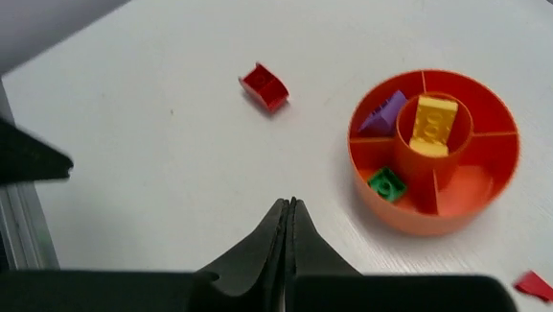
Which side of the image should the purple brick at (379,122) move toward to become horizontally centred? Left.
Compared to the orange bowl at (451,188), is the small red lego at (260,84) more to the left or to the right in this photo? Left.
In the robot's view, is the small red lego at (260,84) wider than 0.02 m? Yes.
To get the orange bowl at (451,188) onto the purple brick at (379,122), is the required image direction down or up? Up.
